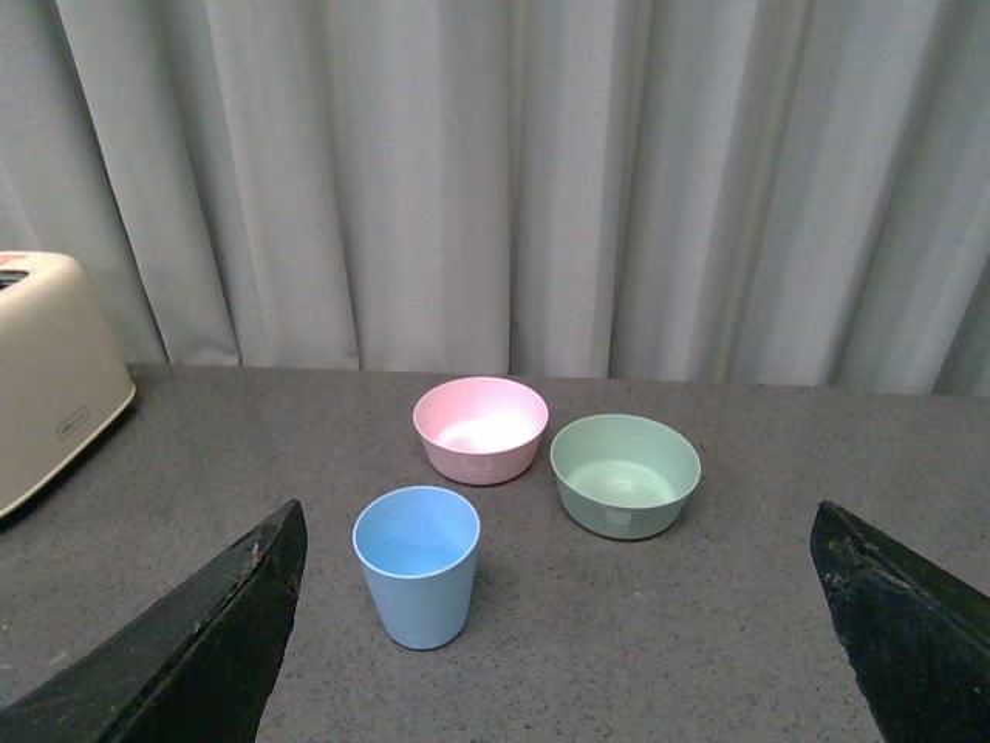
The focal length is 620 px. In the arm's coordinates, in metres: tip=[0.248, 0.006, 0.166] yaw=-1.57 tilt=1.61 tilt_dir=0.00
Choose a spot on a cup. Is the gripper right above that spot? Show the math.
Cup: pixel (418, 534)
Spot straight below the gripper: below the picture
Gap right in the picture: about -0.067 m
Gap up in the picture: about 0.243 m
Picture right, in the arm's axes = (cos(yaw), sin(yaw)) = (cos(-1.57), sin(-1.57)) = (0.001, -1.000)
Picture up, in the arm's axes = (-sin(yaw), cos(yaw)) = (1.000, 0.001)
Move = gap right * picture right + gap up * picture up = -0.067 * (0.001, -1.000) + 0.243 * (1.000, 0.001) = (0.243, 0.067) m
Target = tip + move = (0.248, 0.006) + (0.243, 0.067) = (0.491, 0.073) m
Distance to move = sqrt(0.243^2 + 0.067^2) = 0.252 m
Lined up (within 0.02 m)? 0.252 >= 0.02, so no
